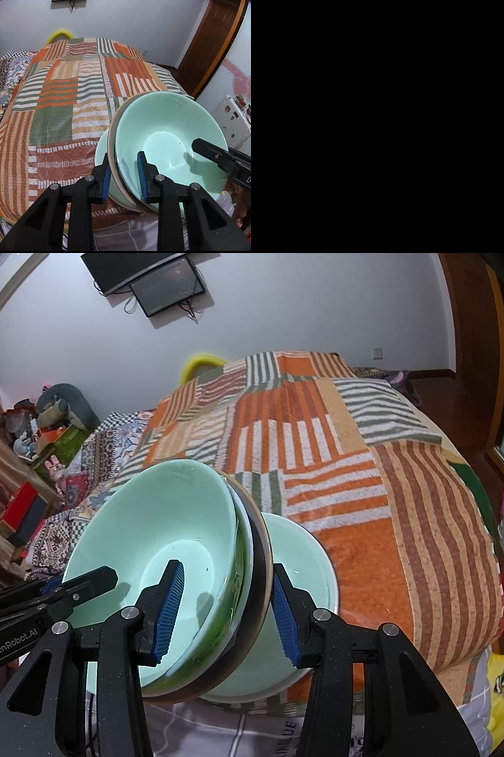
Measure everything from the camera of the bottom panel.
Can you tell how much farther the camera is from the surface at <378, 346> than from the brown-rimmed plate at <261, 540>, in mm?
1191 millimeters
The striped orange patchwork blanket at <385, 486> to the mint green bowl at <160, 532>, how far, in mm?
232 millimeters
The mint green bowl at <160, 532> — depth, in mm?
168 millimeters
